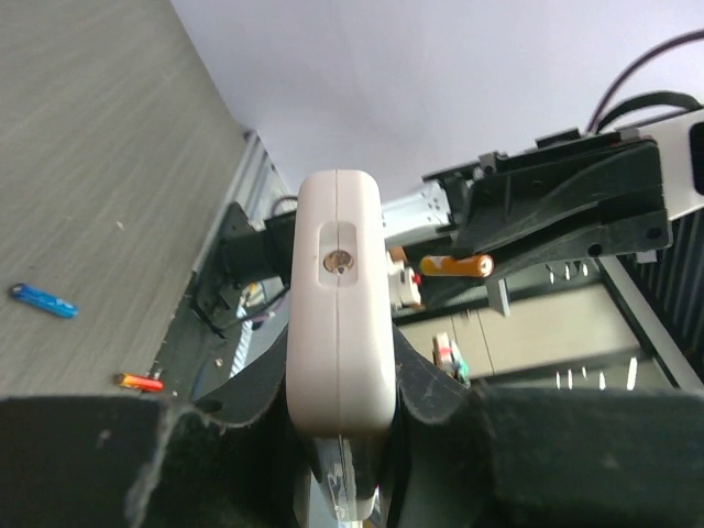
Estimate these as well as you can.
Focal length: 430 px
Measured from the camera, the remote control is 72 millimeters away.
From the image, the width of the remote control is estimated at 18 millimeters.
